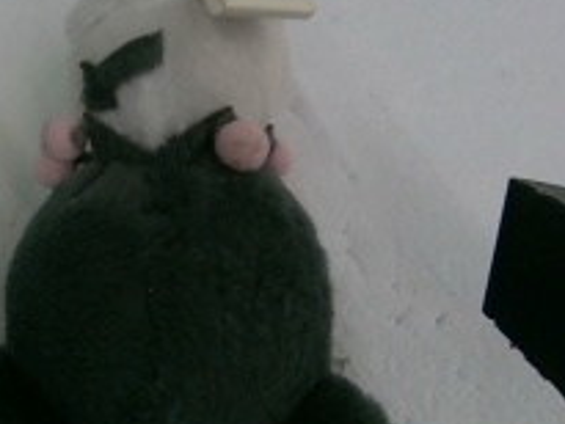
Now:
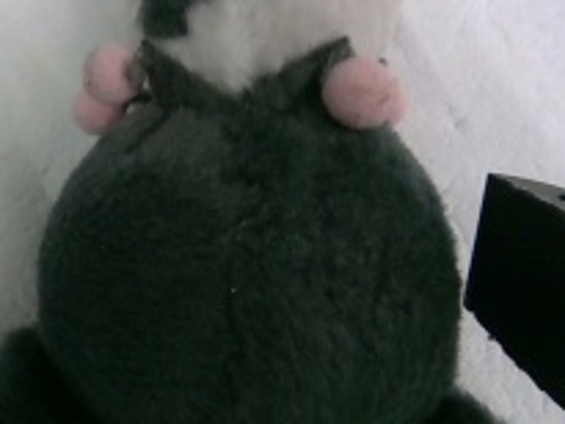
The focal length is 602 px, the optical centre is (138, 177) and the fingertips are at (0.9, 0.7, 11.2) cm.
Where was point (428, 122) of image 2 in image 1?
[326, 176]
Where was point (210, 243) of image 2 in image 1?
[132, 257]
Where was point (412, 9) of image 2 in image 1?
[307, 88]
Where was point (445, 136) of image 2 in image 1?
[340, 187]
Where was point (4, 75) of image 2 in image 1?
out of view
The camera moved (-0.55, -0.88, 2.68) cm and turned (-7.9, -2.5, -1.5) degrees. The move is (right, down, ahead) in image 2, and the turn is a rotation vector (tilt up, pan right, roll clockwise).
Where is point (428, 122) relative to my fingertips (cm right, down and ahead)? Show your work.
In image 1: (326, 176)
Lens distortion: small
Without the rotation = (326, 176) rotated by (7.9, 2.5, 1.5) degrees = (358, 97)
Disparity in x = 358 - 428 = -70 px
Pixels from centre = 358 - 138 = 220 px
Depth = (focal length * move right - pixels from centre * move ahead) / disparity = (602 * (-0.55) - 220 * 2.68) / (-70) = (-331.1 - 589.6) / (-70) = -920.7 / (-70) = 13.2 cm
Right of the camera = (x - centre x) * depth / focal length = (428 - 138) * 13.2 / 602 = 6.4 cm
Down from the camera = (y - centre y) * depth / focal length = (122 - 177) * 13.2 / 602 = -1.2 cm
Offset = (right, down, depth) - fingertips = (6.4, -1.2, 13.2) - (0.9, 0.7, 11.2) = (5.5, -1.9, 2.0) cm
If I closed now, would that point be between the fingertips? no
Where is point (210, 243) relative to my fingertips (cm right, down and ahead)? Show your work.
In image 1: (132, 257)
Lens distortion: small
Without the rotation = (132, 257) rotated by (7.9, 2.5, 1.5) degrees = (157, 174)
Disparity in y = 174 - 243 = -69 px
Pixels from centre = 174 - 177 = -3 px
Depth = (focal length * move down - pixels from centre * move ahead) / disparity = (602 * (-0.88) - (-3) * 2.68) / (-69) = (-529.76 - (-8.04)) / (-69) = -521.72 / (-69) = 7.6 cm
Right of the camera = (x - centre x) * depth / focal length = (210 - 138) * 7.6 / 602 = 0.9 cm
Down from the camera = (y - centre y) * depth / focal length = (243 - 177) * 7.6 / 602 = 0.8 cm
Offset = (right, down, depth) - fingertips = (0.9, 0.8, 7.6) - (0.9, 0.7, 11.2) = (0.0, 0.1, -3.6) cm
If I closed now, would that point be between the fingertips? maybe
